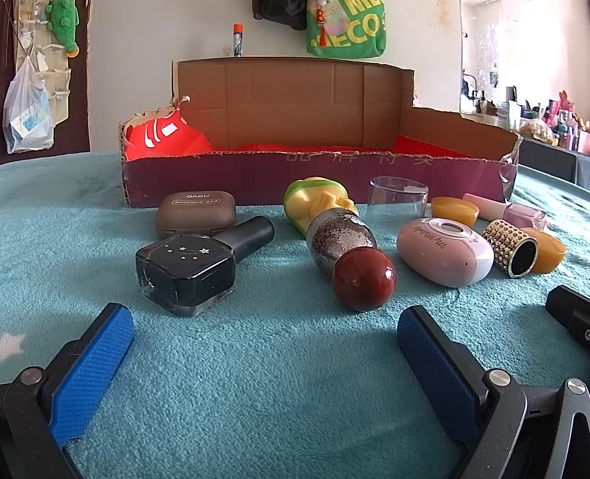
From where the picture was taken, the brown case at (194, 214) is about 6.9 in away.
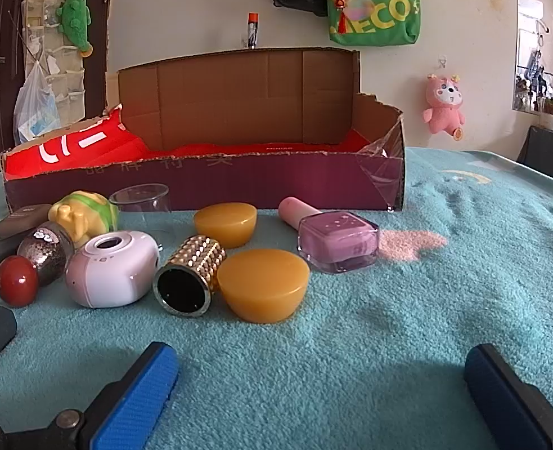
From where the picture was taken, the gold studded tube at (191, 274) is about 5.3 in away.
